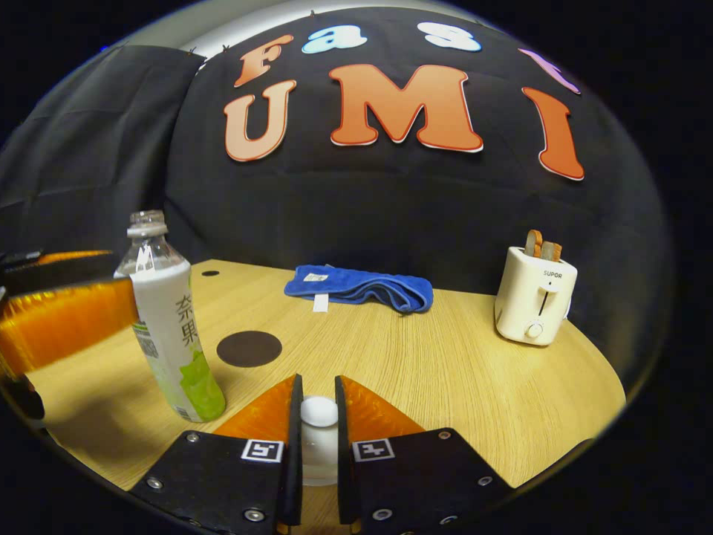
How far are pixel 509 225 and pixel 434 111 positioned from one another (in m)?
0.33

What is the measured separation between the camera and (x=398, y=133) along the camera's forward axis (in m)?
0.46

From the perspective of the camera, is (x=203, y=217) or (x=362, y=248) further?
(x=203, y=217)

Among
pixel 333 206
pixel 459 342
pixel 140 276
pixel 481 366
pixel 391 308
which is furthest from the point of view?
pixel 333 206

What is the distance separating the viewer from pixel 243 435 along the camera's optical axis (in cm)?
6.9

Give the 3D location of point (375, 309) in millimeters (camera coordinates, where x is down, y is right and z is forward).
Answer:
(95, 40, 471)

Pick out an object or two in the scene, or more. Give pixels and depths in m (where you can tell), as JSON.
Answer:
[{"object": "wooden table", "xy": [469, 371], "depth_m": 0.268}, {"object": "folded blue towel", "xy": [362, 290], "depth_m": 0.494}, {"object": "white toaster", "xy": [535, 296]}]

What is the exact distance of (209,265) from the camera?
27.19 inches

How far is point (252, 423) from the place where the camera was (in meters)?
0.08

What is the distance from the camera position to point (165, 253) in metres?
0.12

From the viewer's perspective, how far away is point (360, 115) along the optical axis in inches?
18.58

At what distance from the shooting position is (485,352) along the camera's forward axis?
0.31 metres

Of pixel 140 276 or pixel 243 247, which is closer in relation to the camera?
pixel 140 276

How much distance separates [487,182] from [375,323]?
415mm

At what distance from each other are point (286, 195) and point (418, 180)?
0.35m

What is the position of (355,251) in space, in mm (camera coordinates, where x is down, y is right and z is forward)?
(-46, -2, 606)

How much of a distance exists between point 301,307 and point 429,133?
20.25 inches

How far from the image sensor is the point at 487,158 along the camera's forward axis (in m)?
0.41
